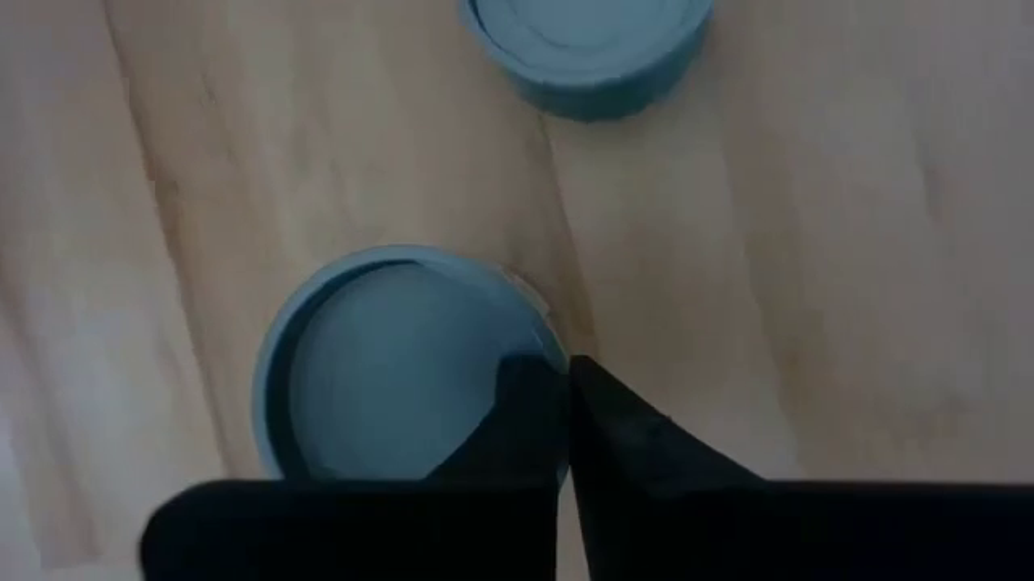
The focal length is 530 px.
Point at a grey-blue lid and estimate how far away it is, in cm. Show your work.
Position in the image: (417, 317)
Edges: (267, 458), (500, 271)
Span in the image = sqrt((500 - 267)^2 + (458 - 271)^2) = 299 px
Actual span ≈ 6.2 cm
Distance from the camera = focal length * actual span / span in the image = 530 * 6.2 / 299 = 11.0 cm
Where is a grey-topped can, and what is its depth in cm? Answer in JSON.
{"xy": [593, 55], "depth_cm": 12.3}
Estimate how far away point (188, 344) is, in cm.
18.4
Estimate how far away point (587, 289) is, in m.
0.156
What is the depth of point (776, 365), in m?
0.147
